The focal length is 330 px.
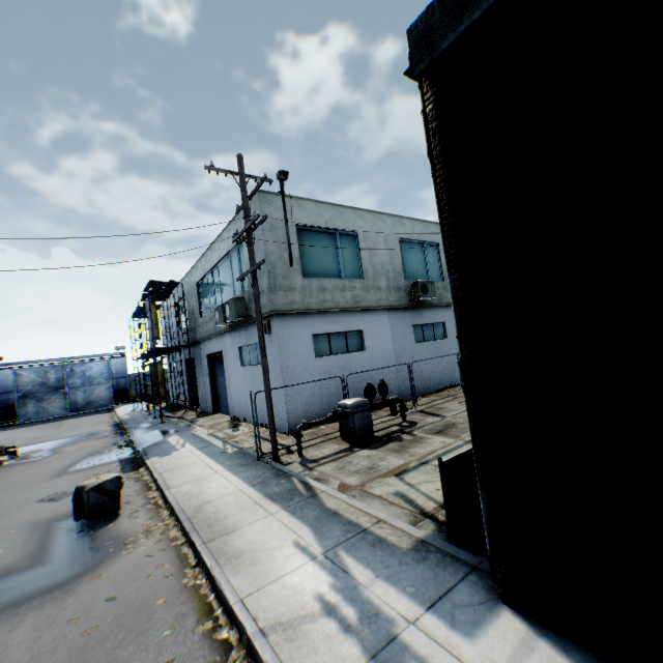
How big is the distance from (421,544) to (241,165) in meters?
11.4

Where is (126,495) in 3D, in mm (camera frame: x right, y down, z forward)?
(-5863, 4705, 9500)

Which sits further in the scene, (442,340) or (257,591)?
(442,340)

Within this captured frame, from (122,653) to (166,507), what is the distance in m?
4.43

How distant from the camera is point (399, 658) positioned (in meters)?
3.39

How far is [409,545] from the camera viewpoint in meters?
5.21

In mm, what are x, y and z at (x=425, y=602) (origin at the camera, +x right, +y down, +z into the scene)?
(1147, 3313, 4055)

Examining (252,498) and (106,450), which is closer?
(252,498)

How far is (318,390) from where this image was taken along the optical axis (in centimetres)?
1417

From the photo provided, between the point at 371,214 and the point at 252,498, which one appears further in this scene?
the point at 371,214

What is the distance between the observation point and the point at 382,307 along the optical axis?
16.7m

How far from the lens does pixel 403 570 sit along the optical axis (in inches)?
184

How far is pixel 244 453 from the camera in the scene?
38.1ft

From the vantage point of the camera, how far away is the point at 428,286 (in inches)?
701

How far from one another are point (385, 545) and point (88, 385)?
43.1 m

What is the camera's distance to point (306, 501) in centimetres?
721

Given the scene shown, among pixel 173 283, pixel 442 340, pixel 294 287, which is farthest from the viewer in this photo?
pixel 173 283

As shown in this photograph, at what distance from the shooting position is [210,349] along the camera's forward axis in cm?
2109

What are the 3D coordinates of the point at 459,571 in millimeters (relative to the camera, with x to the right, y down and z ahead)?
(1740, 3261, 4508)

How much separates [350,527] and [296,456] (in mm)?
4789

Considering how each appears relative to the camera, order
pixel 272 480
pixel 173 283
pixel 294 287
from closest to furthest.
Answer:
pixel 272 480, pixel 294 287, pixel 173 283

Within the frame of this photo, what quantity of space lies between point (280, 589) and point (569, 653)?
11.0ft

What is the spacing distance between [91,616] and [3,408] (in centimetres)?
4116
